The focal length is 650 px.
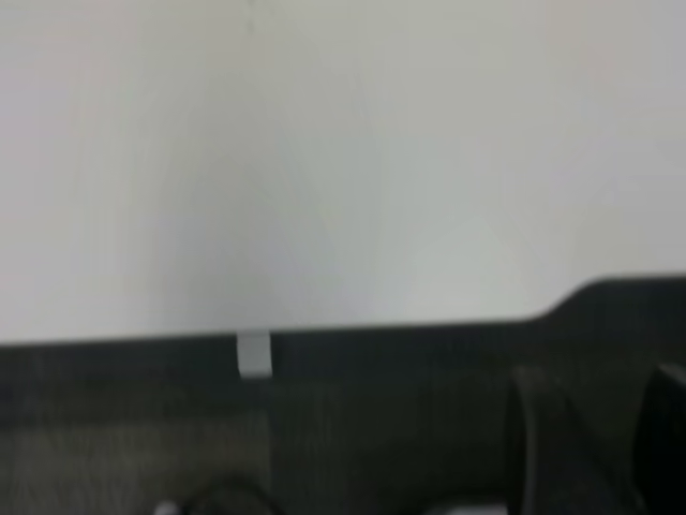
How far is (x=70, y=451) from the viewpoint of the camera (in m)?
1.226

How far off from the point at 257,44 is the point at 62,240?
0.195 meters

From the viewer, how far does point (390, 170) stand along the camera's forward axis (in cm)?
46.6

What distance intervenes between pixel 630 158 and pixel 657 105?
0.149 feet

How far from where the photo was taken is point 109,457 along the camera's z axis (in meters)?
1.226

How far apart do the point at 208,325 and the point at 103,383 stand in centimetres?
89.1

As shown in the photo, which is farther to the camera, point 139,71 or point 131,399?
point 131,399

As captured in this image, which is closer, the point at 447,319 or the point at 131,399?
the point at 447,319

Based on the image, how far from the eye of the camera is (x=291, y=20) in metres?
0.481

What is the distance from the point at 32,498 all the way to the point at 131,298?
3.176 feet

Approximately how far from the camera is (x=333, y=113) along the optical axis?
1.547 feet

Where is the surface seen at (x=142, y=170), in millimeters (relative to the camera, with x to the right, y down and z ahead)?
(-146, -67, 462)

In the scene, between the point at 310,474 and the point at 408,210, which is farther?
the point at 310,474

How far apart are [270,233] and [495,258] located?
157 millimetres

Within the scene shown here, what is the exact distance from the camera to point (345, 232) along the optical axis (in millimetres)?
458

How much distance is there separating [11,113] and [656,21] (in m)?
0.470

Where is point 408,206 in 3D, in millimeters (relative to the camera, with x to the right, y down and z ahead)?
(41, -42, 462)

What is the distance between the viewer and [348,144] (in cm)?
46.8

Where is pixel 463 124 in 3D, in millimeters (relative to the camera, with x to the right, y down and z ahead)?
(81, -101, 472)

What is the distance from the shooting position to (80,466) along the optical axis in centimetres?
122.3

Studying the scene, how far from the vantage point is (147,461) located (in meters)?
1.226
